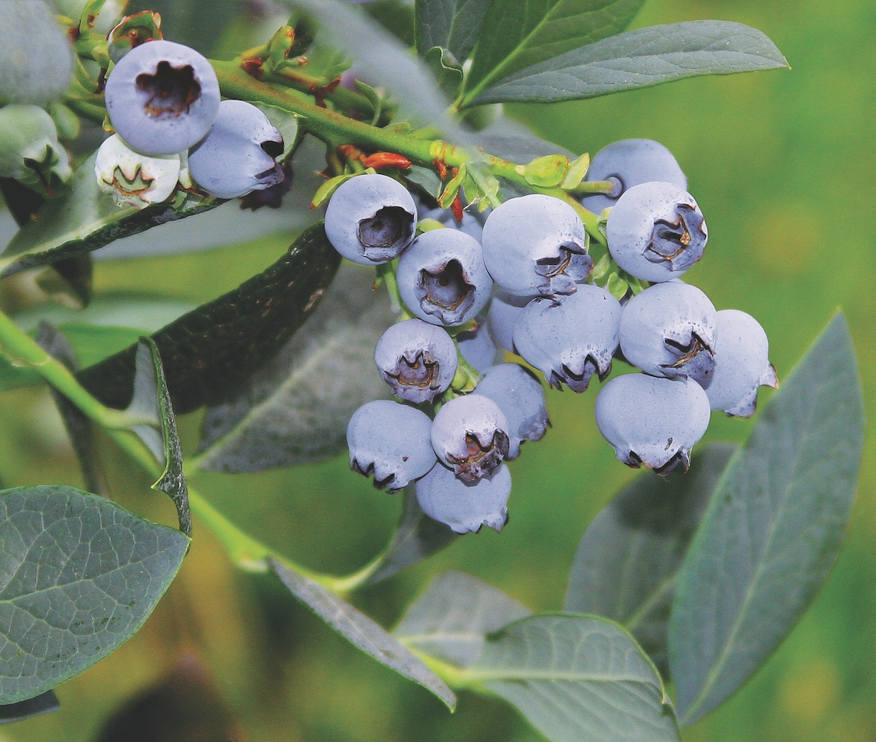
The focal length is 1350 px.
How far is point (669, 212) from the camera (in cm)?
17.9
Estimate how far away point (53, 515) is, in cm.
18.2
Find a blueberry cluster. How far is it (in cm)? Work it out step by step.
Location: (543, 328)
Edges: (378, 363), (747, 314)
Size in the image = sqrt((747 - 378)**2 + (363 - 314)**2) = 372 px
Physical size ~ 5.1 cm
Distance = focal length * physical size / size in the image = 1350 * 5.1 / 372 = 18.5 cm
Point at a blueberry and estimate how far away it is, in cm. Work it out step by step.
Location: (162, 97)
Edges: (132, 147), (191, 48)
Size in the image = sqrt((191 - 132)**2 + (147 - 48)**2) = 115 px
Physical size ~ 1.5 cm
Distance = focal length * physical size / size in the image = 1350 * 1.5 / 115 = 17.6 cm
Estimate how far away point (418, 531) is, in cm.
26.1
